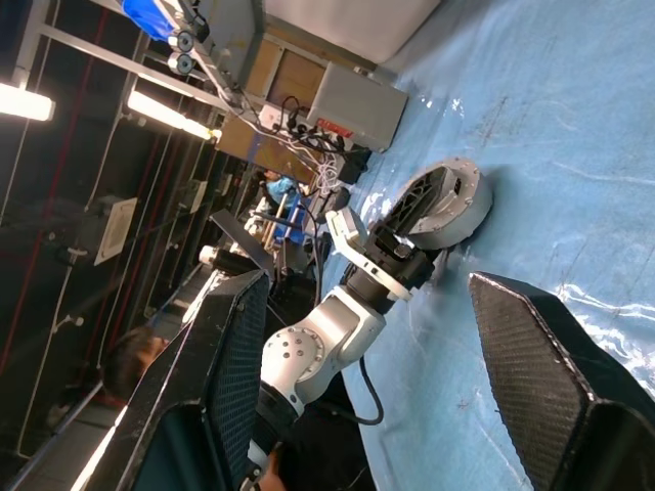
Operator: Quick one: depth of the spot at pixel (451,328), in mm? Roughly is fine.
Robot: 332 mm
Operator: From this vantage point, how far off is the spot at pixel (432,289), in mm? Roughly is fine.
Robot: 392 mm
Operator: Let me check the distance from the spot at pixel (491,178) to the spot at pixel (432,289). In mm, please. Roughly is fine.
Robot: 117 mm
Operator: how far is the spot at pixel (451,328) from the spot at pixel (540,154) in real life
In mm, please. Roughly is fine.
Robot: 153 mm
